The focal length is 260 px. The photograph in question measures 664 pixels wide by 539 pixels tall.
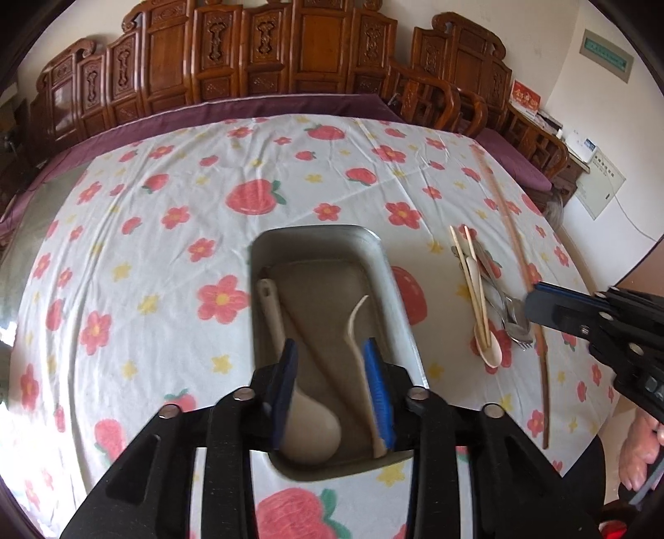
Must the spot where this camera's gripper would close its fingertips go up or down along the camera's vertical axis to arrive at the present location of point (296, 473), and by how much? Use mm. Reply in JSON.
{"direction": "down", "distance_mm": 96}

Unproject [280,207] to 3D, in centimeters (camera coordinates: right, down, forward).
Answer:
(-6.7, -9.9, 32.3)

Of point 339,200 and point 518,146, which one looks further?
point 518,146

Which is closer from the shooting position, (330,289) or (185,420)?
(185,420)

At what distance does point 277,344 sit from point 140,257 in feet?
0.698

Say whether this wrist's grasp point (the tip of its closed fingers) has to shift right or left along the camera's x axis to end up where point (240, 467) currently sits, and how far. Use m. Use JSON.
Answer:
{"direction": "left", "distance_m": 0.023}

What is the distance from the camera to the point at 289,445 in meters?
0.159

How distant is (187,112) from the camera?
743 mm

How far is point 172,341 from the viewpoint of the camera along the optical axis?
0.211 metres

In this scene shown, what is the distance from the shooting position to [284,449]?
0.157 meters

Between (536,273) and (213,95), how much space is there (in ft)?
4.276

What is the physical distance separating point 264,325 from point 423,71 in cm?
135.1

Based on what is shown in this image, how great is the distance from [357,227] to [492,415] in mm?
206

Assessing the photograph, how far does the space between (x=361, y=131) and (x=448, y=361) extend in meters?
0.484

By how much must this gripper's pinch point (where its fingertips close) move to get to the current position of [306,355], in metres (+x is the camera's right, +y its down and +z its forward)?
(-0.023, 0.031, 0.093)

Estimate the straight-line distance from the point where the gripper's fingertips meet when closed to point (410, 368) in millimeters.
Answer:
94

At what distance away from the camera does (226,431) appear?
0.198 feet

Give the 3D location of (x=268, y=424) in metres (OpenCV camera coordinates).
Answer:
(-0.020, 0.045, 0.071)

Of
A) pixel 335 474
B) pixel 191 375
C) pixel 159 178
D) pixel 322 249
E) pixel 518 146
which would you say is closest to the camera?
pixel 335 474

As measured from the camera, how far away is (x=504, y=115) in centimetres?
103.0

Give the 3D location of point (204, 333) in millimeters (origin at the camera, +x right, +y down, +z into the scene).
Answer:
(-122, 50, 221)

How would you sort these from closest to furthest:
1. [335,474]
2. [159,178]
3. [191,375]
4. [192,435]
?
[192,435], [335,474], [191,375], [159,178]

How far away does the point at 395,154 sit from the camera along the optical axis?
0.446 metres

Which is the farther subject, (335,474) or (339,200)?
(339,200)

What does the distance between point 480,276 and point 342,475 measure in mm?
283

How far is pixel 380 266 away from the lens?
0.239 meters

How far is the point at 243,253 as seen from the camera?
0.904ft
